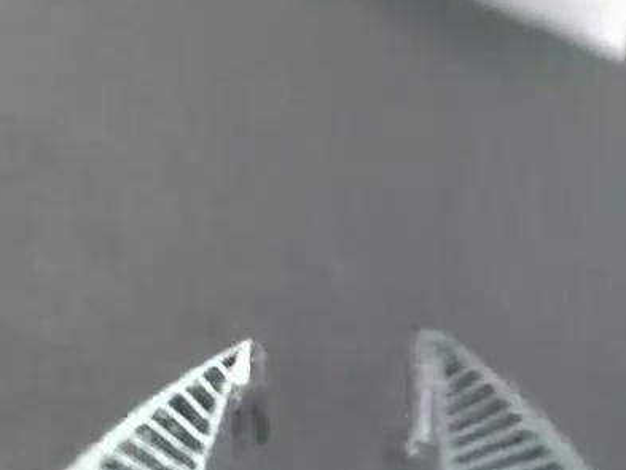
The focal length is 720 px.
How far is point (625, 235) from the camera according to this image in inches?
13.43

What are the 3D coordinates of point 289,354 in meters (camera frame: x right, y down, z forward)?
(-0.010, 0.048, 0.286)

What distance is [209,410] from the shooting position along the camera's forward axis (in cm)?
12.2

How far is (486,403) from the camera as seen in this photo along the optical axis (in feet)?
0.381

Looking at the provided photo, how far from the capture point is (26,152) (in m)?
0.304

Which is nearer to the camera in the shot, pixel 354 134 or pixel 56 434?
pixel 56 434

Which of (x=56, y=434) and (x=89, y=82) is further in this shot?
(x=89, y=82)

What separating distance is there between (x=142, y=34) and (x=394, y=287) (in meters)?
0.166

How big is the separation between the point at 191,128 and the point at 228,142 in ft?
0.057

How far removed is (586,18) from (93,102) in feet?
0.926

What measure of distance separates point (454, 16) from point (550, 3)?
7.2cm

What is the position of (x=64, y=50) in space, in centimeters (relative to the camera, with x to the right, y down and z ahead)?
(-11.2, -8.3, 32.8)

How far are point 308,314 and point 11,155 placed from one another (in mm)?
139

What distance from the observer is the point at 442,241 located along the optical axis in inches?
12.65

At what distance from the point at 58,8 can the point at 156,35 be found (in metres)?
0.046

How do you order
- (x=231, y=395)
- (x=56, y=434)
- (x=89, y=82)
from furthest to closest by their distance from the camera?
(x=89, y=82)
(x=56, y=434)
(x=231, y=395)

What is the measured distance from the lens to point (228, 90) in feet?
1.101

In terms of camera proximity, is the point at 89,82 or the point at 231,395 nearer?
the point at 231,395

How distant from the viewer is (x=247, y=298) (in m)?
0.293

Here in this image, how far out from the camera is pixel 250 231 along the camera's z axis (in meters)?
0.307

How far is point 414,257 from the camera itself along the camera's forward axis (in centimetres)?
31.6

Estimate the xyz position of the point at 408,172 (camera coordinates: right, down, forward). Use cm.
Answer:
(4.4, -2.9, 33.4)

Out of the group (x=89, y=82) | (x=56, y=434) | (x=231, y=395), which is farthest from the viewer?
(x=89, y=82)
